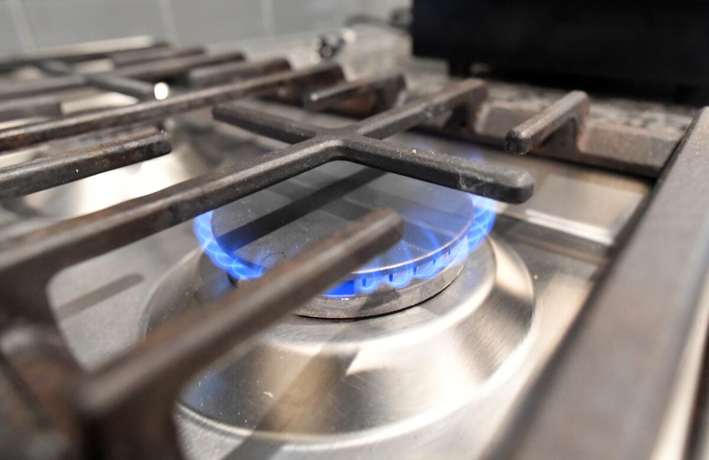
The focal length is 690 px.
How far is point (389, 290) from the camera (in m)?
0.18
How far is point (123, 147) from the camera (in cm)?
19.1
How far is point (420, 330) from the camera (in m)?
0.18
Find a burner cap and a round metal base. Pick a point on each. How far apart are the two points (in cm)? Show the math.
Burner cap: at (339, 206), depth ≈ 20.6 cm
Round metal base: at (357, 360), depth ≈ 16.9 cm
Offset in the image plane ≈ 3.9 cm
Depth offset = 20.6 - 16.9 = 3.7 cm
Distance = √(offset in the image plane² + depth offset²) = √(3.9² + 3.7²) = 5.4 cm
